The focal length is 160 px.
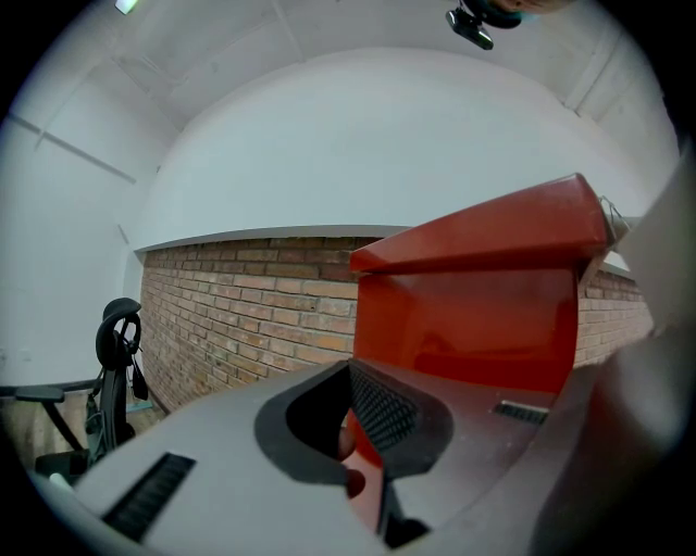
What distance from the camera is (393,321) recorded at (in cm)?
12.1

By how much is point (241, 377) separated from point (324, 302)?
52.7 centimetres

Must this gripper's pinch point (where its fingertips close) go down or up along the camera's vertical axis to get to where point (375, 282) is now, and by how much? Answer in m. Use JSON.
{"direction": "up", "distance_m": 0.049}

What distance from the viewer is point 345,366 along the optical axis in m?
0.100

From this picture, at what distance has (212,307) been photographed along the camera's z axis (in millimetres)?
667

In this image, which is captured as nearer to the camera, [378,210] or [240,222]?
[378,210]

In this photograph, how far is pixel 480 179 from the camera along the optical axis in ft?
1.180

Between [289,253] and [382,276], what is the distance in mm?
540

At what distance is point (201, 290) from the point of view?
27.66 inches

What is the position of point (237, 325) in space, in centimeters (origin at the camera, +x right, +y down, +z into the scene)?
(-48.0, 20.7, 62.0)

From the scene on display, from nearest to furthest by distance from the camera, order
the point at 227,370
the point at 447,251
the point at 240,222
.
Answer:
the point at 447,251, the point at 240,222, the point at 227,370

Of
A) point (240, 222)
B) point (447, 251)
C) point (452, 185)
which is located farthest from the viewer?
point (240, 222)

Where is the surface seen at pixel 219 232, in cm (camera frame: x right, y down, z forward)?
(-50.8, -17.8, 53.8)

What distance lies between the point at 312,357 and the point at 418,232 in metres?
0.571

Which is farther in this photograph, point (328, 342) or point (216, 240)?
point (216, 240)

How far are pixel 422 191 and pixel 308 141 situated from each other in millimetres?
451

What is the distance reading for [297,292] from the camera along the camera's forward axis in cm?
58.2

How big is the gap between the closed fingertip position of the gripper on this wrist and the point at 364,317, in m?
0.058

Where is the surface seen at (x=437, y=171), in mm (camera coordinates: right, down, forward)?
(257, -308, 388)

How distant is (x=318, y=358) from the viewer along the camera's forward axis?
533 mm

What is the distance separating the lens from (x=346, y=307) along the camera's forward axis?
21.20 inches

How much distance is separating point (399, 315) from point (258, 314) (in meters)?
0.642

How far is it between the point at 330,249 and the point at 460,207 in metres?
0.428

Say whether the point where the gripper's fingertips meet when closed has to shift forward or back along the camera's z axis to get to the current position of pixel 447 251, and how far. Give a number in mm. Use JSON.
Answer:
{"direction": "back", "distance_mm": 44}

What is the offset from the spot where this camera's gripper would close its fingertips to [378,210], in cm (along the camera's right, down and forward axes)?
(7.3, -23.3, 30.1)

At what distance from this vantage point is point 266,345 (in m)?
0.579

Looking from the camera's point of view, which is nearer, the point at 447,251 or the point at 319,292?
the point at 447,251
